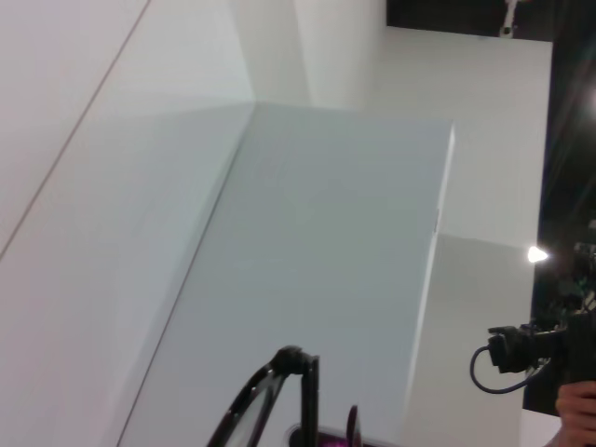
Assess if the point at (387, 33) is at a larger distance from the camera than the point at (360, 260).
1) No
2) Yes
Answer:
2) Yes
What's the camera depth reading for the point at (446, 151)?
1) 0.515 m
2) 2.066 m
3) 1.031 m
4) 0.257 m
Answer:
3) 1.031 m
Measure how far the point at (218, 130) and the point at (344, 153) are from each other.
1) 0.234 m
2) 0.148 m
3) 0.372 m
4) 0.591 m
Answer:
1) 0.234 m
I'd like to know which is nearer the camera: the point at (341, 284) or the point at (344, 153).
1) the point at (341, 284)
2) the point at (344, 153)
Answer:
1) the point at (341, 284)
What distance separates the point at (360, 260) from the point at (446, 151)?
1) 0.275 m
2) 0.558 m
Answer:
1) 0.275 m
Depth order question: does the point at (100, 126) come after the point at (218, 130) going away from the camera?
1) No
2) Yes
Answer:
1) No
